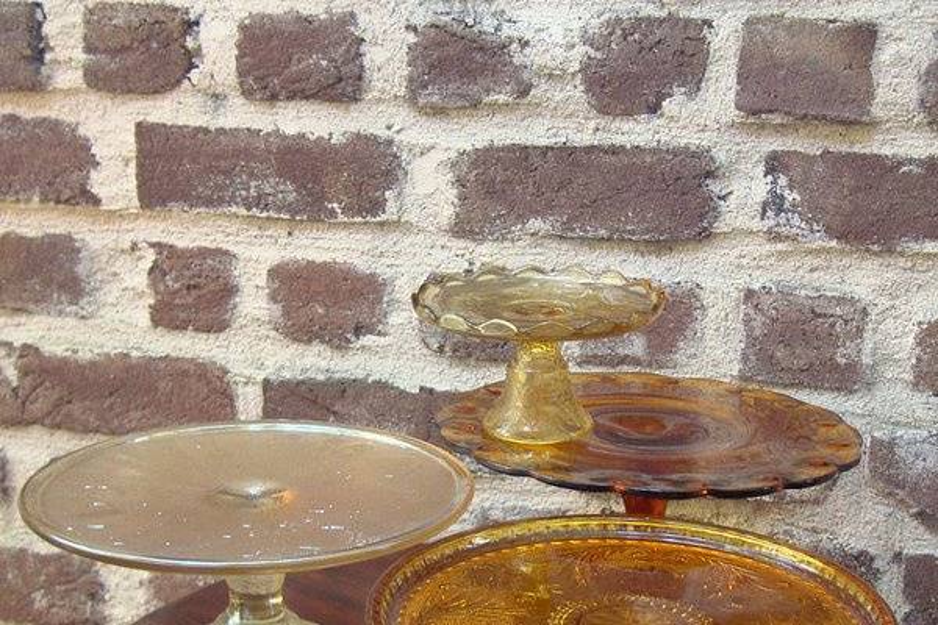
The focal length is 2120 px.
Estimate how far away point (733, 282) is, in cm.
168.8
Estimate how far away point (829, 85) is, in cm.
163.1
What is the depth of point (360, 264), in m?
1.748
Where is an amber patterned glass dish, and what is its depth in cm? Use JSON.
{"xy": [669, 439], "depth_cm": 147.3}
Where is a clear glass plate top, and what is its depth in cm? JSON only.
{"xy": [246, 497], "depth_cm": 129.3}
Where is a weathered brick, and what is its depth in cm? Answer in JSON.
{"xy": [583, 192], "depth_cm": 169.3}
